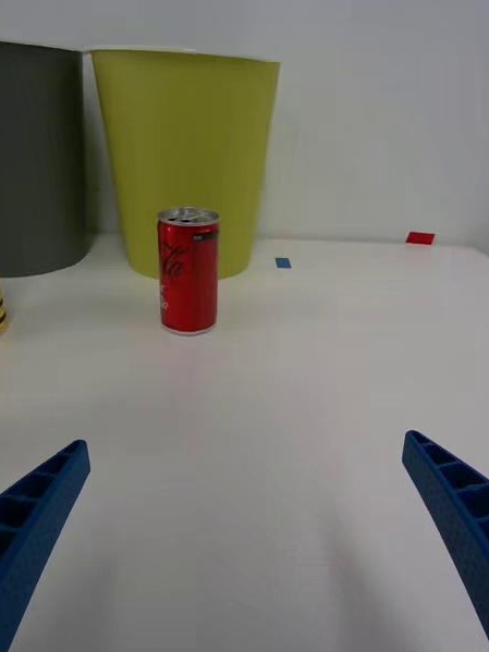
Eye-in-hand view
From the camera's point of view, which is nearer: pixel column 48, row 33 or pixel column 108, row 440? Format: JSON
=> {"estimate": "pixel column 108, row 440"}
Pixel column 133, row 583 or pixel column 487, row 133: which one is farther away from the camera? Format: JSON
=> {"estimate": "pixel column 487, row 133"}
Give the depth of pixel column 241, row 431 relative to the camera. Answer in cm. Roughly is fine. Format: JSON
=> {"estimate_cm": 29}
Can you tell how far pixel column 423, row 379 is from the camera in cm? Roughly is fine. Format: JSON
=> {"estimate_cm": 36}
